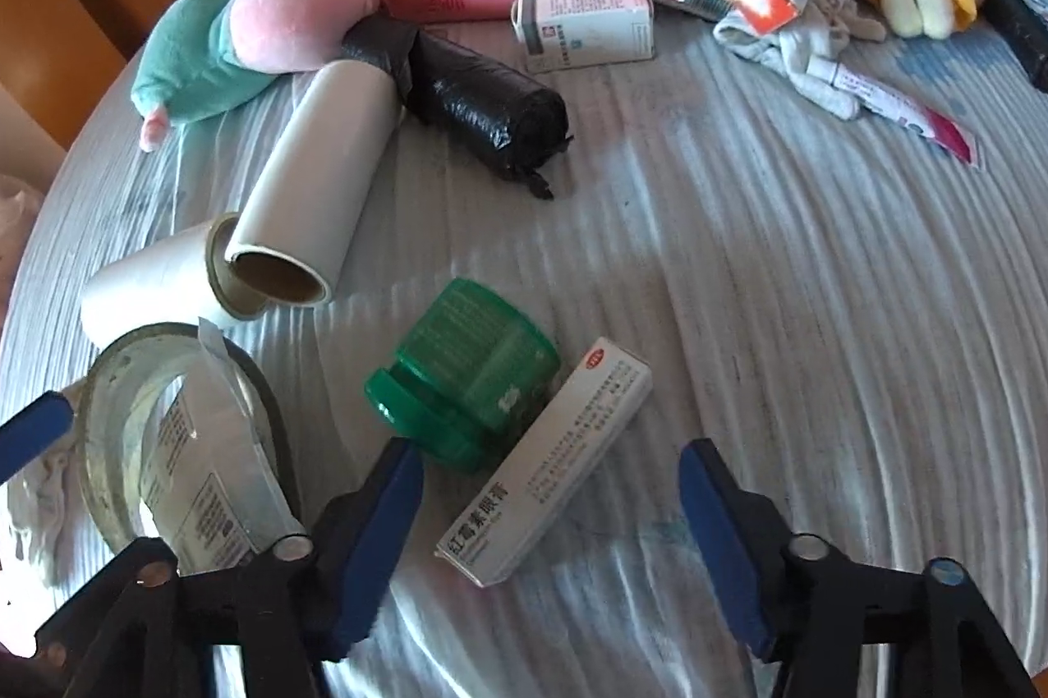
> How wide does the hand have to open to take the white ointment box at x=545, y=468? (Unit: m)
Just about 0.019 meters.
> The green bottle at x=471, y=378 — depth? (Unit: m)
It's 0.124 meters away.
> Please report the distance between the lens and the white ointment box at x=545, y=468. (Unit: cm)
Around 11.9 centimeters.
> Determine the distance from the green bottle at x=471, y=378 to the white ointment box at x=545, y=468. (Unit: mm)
Somewhere around 29 millimeters.
